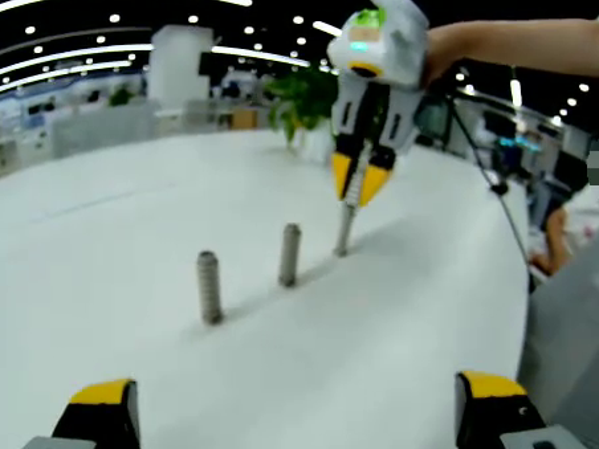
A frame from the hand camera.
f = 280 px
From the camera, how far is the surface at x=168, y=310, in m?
Around 0.201 m.
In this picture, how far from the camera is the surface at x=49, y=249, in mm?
I'd say 246 mm.
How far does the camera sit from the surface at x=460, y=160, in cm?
Close to 151.8 cm.
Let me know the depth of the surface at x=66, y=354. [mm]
Roughly 136 mm.
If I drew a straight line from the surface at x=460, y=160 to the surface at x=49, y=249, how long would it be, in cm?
It comes to 187.4 cm.
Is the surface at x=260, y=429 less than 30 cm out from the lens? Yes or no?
Yes.
